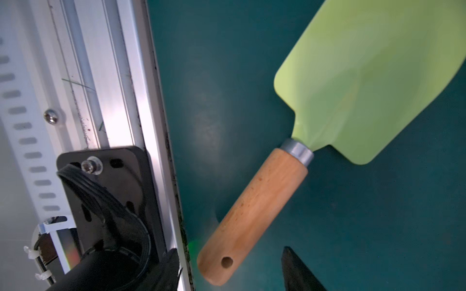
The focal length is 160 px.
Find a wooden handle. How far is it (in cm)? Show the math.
Position in the image: (280, 175)
Edge pixels: (204, 277), (294, 157)
Apparent size = sqrt((294 - 204)**2 + (277 - 157)**2) = 150 px
True size ~ 7.9 cm
Depth = focal length * true size / apparent size = 160 * 7.9 / 150 = 8.4 cm
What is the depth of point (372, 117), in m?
0.088
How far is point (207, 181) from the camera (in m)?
0.120
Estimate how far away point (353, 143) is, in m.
0.090
